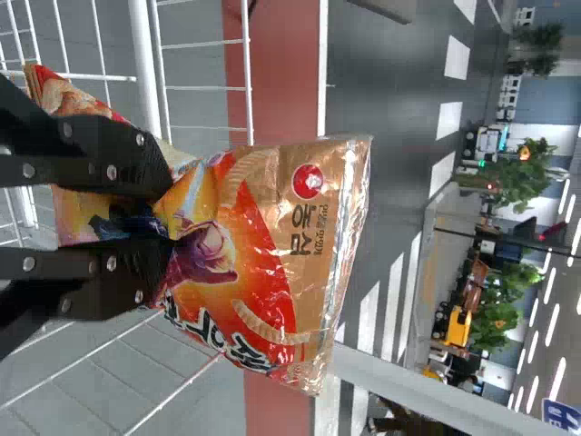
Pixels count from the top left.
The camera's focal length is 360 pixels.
Checking the point at column 265, row 220 against the point at column 415, row 64, the one with less depth is the point at column 265, row 220.
Of the two, the point at column 341, row 102 and the point at column 555, row 408, the farther is the point at column 341, row 102.
The z-distance from the camera to the point at column 80, row 255 is 119 mm.
In camera coordinates, the point at column 157, row 192 has a depth of 159 mm.
The camera is separated from the point at column 134, row 137 by 143 mm.
The distance from the point at column 80, row 255 to the point at column 157, row 192 is 48 mm.
